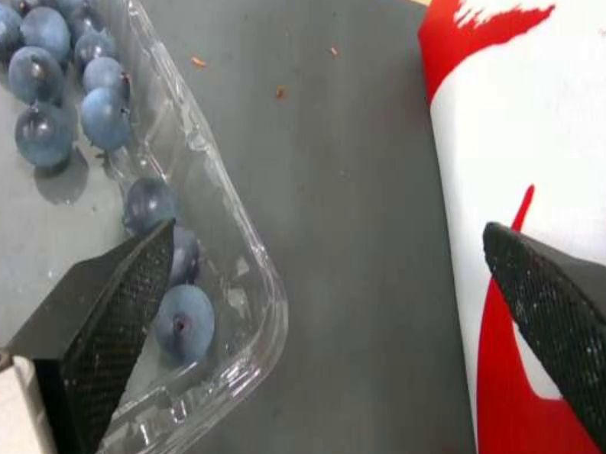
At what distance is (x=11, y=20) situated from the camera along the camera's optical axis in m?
0.163

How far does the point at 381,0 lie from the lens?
11.65 inches

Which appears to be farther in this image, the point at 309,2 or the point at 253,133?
the point at 309,2

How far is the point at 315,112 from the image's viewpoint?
21.1 centimetres

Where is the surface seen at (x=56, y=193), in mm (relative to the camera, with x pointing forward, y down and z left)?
(148, -10, 101)

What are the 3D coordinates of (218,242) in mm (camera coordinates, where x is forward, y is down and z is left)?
(155, 5, 35)

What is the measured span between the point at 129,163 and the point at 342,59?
0.476ft

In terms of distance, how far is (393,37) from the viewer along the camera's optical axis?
0.891ft

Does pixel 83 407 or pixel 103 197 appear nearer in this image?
pixel 83 407

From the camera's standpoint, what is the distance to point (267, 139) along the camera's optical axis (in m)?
0.192

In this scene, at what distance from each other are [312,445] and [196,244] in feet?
0.225

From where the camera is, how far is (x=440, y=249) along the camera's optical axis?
0.183m

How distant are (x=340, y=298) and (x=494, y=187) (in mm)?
72

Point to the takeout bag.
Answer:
[562,128]

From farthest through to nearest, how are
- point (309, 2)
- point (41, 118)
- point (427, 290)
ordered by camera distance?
point (309, 2) > point (427, 290) > point (41, 118)

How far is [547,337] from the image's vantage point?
9.3 centimetres

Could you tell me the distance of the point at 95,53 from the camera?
167mm

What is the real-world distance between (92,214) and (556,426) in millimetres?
173
